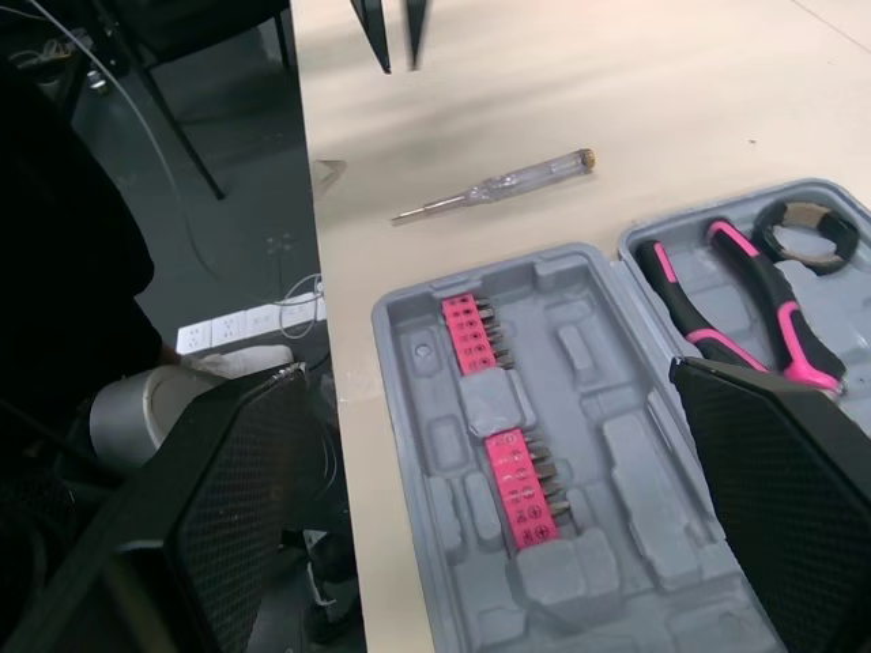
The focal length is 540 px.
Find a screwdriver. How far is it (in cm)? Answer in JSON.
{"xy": [576, 163], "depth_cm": 33.2}
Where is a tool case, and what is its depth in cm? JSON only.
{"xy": [636, 572], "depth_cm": 18.8}
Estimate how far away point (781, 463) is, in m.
0.07
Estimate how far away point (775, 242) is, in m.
0.26
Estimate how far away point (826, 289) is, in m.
0.24
